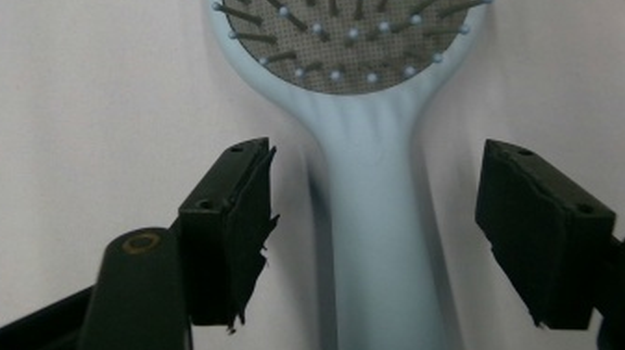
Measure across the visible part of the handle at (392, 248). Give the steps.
True size ≈ 1.9 cm
Endpoints: (334, 252), (425, 246)
Apparent size = sqrt((425 - 334)^2 + (252 - 246)^2) = 91 px
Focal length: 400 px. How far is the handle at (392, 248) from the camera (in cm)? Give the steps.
Depth = focal length * true size / apparent size = 400 * 1.9 / 91 = 8.4 cm
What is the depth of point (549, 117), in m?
0.11
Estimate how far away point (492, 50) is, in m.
0.12
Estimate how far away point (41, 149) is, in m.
0.12
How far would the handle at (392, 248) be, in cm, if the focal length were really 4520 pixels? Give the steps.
Depth = focal length * true size / apparent size = 4520 * 1.9 / 91 = 94.4 cm
